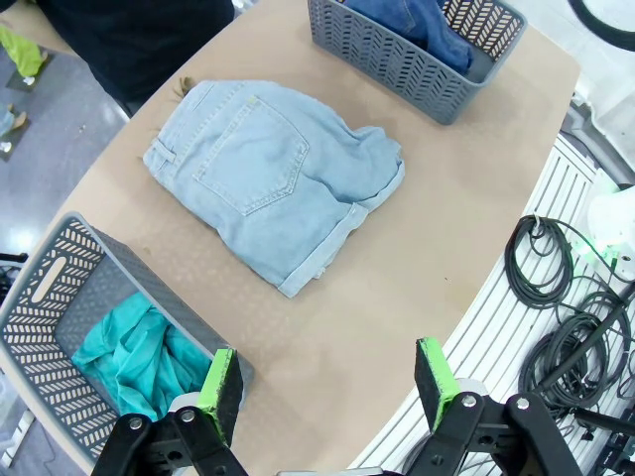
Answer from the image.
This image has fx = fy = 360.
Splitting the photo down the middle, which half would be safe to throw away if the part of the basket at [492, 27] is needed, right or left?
Left
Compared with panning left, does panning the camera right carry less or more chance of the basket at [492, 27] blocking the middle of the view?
More
